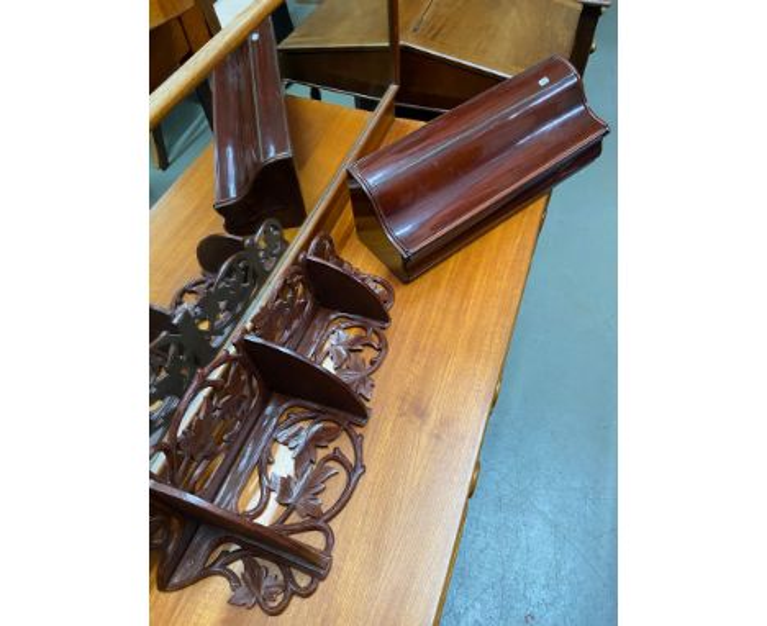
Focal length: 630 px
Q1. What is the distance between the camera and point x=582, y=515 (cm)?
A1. 117.6cm

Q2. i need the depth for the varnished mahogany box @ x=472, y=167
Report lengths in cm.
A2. 91.7cm

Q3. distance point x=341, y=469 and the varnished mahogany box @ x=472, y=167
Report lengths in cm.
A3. 47.1cm

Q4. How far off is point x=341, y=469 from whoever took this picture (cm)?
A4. 71.3cm

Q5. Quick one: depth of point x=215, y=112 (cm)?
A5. 80.3cm

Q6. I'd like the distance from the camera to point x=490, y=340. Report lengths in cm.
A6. 81.7cm

